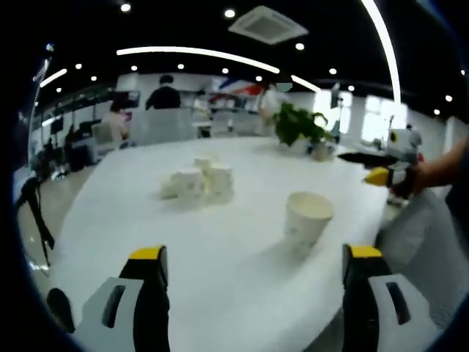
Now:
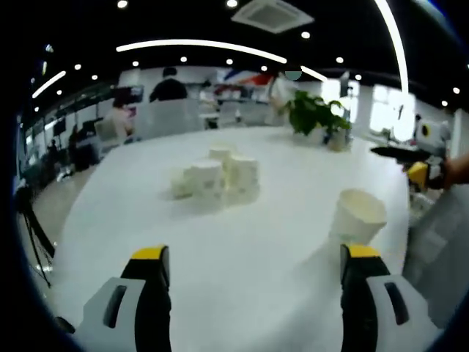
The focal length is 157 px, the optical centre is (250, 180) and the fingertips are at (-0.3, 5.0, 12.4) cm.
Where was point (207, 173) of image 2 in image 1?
[189, 178]
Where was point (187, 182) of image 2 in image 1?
[174, 185]
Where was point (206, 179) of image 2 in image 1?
[188, 182]
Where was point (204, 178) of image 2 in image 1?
[186, 181]
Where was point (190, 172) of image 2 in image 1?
[176, 177]
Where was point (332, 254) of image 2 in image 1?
[286, 249]
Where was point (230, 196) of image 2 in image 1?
[209, 198]
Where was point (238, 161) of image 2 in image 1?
[215, 169]
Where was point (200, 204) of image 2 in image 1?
[183, 204]
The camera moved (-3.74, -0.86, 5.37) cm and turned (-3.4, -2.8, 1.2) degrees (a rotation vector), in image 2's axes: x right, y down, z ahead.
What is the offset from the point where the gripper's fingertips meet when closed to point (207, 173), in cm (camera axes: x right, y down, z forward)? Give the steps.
Same point in image 1: (189, 178)
Lens distortion: too large to triangulate
Estimated depth: about 23.6 cm
Right of the camera = (x - centre x) * depth / focal length = (207 - 250) * 23.6 / 157 = -6.5 cm
Down from the camera = (y - centre y) * depth / focal length = (173 - 180) * 23.6 / 157 = -1.1 cm
Offset = (right, down, depth) - fingertips = (-6.5, -1.1, 23.6) - (-0.3, 5.0, 12.4) = (-6.2, -6.1, 11.2) cm
Would closing now pinch that exact spot? no
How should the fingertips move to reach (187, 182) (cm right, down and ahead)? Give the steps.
Same point in image 1: (174, 185)
Lens distortion: small
With the camera's turn undone = (174, 185) rotated by (3.4, 2.8, -1.2) degrees = (183, 177)
Parallax in y = 177 - 182 = -5 px, too small to triangulate
Estimated depth: about 26.0 cm
Right of the camera: about -11.1 cm
Down from the camera: about 0.4 cm
Offset = (right, down, depth) - fingertips = (-11.1, 0.4, 26.0) - (-0.3, 5.0, 12.4) = (-10.8, -4.6, 13.6) cm
Would closing now pinch that exact spot? no
